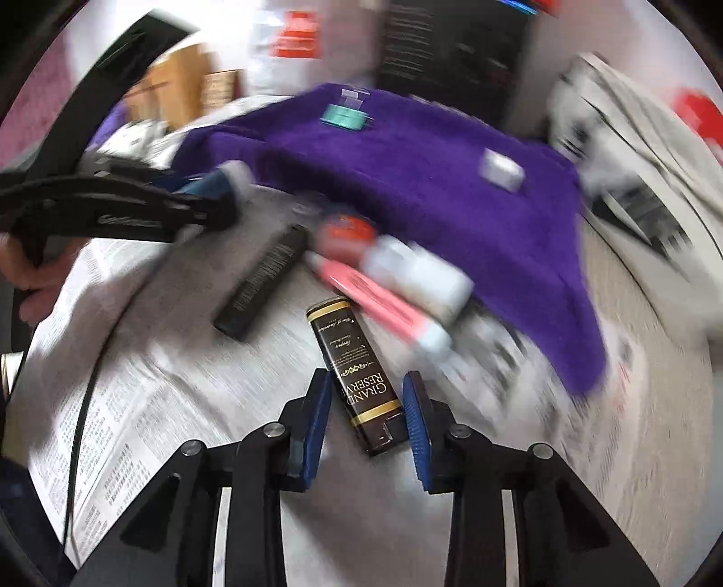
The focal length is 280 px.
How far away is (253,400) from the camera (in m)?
0.118

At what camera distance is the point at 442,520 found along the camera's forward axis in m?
0.091

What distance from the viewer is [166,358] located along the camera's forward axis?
0.122 metres

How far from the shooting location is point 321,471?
103 millimetres

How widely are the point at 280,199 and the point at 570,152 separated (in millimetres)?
295

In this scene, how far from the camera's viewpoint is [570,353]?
125mm

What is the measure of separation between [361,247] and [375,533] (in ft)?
0.470

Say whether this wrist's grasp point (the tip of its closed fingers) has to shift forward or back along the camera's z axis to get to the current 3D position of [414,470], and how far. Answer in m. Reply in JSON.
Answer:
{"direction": "back", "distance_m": 0.023}

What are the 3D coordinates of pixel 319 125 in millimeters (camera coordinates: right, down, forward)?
(-56, -210, 268)

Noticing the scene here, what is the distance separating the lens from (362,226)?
0.158 metres

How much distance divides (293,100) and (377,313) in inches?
11.48

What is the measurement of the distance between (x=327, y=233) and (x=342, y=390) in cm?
8.8

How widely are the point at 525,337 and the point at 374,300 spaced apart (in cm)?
9.4

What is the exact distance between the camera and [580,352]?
119 millimetres

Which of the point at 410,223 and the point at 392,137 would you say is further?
the point at 392,137

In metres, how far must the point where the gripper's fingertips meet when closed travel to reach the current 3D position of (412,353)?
0.027

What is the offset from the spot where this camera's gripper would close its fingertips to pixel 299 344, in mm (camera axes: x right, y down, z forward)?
(-36, -18, 8)

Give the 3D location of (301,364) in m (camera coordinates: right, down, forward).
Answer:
(-0.032, 0.028, 0.131)

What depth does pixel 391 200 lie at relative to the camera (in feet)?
0.491

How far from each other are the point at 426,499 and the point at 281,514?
2.45 inches

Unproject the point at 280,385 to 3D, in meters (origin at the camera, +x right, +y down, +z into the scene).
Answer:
(-0.042, 0.037, 0.124)

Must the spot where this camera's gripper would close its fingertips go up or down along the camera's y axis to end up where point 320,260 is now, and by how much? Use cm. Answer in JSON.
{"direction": "up", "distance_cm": 6.3}

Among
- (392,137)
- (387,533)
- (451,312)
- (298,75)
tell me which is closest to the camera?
(387,533)

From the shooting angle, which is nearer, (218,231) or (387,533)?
(387,533)

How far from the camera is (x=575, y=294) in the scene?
0.118 meters

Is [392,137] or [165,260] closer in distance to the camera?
[165,260]

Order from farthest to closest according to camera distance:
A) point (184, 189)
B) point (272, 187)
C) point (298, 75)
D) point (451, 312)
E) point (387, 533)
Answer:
1. point (298, 75)
2. point (272, 187)
3. point (184, 189)
4. point (451, 312)
5. point (387, 533)
